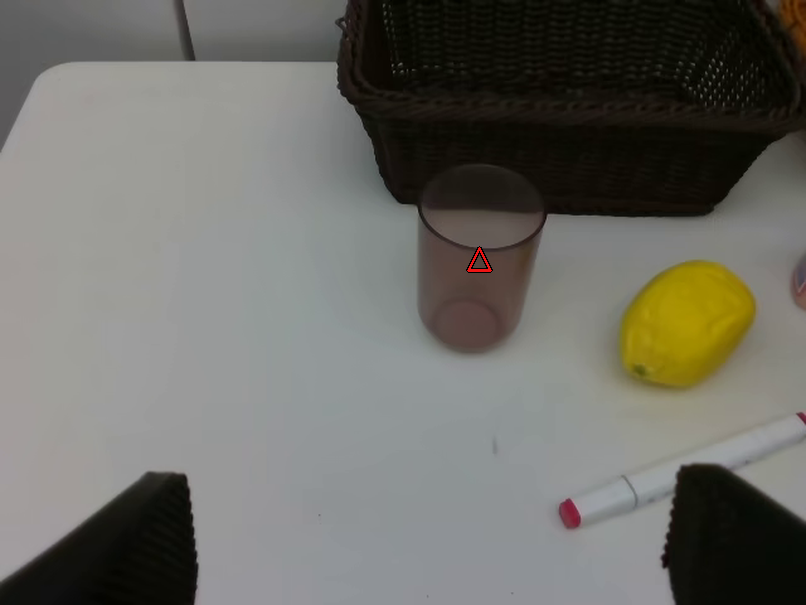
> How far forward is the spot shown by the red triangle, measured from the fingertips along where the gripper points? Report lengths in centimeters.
Around 25.9 centimeters
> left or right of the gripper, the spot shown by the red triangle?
Right
